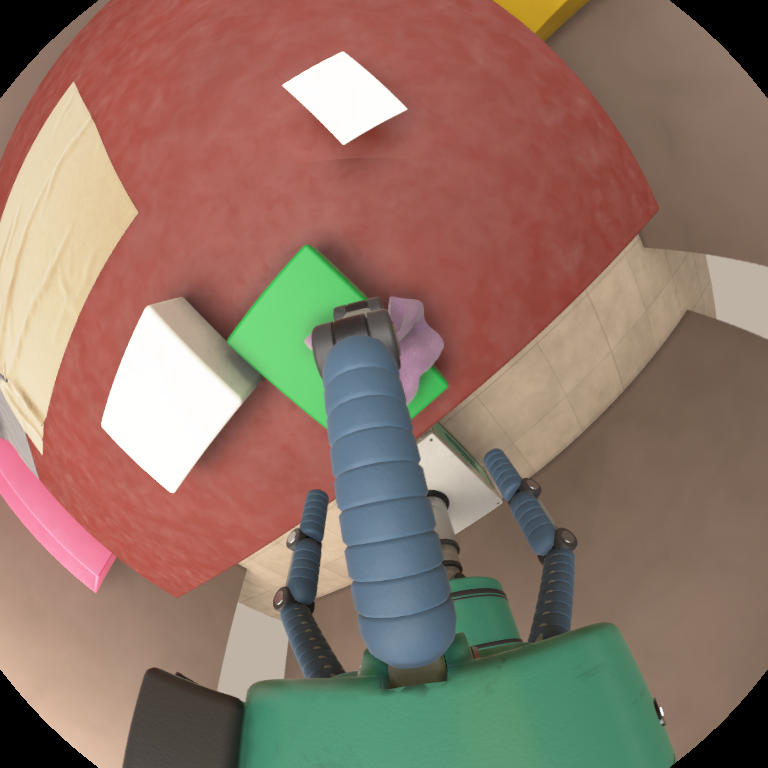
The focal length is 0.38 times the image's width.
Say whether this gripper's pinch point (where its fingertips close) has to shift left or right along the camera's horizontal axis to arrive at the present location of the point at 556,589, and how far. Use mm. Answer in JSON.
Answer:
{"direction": "right", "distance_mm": 63}

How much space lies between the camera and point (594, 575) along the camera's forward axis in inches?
32.39

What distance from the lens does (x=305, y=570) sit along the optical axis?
12.5 cm

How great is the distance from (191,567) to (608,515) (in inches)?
66.10

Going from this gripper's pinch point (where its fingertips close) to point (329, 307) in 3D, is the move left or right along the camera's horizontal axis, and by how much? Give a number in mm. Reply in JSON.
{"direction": "left", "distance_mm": 68}

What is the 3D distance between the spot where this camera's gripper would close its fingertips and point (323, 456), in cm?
31.3

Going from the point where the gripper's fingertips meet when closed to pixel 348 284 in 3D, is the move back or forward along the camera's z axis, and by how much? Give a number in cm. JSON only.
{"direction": "forward", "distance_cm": 13.7}

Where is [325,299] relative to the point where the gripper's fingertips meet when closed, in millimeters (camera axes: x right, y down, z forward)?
(-73, -128, 140)

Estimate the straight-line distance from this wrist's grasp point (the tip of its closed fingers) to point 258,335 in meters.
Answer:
0.236

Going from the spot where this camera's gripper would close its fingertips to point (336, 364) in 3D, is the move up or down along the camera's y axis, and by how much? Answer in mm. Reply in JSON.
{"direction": "up", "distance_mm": 36}

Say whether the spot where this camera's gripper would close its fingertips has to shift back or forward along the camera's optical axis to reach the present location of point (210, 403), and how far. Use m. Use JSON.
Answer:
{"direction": "forward", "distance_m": 0.137}

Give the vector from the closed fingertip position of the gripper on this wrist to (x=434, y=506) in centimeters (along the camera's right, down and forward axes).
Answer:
(18.0, 42.1, 81.6)

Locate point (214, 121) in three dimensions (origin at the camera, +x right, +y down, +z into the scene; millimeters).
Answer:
(-244, -377, 238)

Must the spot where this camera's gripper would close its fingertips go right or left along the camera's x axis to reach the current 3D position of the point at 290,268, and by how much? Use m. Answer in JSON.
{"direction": "left", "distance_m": 0.112}

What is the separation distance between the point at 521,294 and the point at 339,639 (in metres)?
2.263

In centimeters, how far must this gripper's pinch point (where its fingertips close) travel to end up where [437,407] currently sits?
27.0

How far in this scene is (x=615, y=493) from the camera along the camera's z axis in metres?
1.014

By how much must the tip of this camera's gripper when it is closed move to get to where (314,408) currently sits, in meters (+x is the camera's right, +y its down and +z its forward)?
(-0.096, 0.000, 0.192)

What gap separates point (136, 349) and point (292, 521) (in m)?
0.423

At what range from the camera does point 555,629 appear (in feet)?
0.201
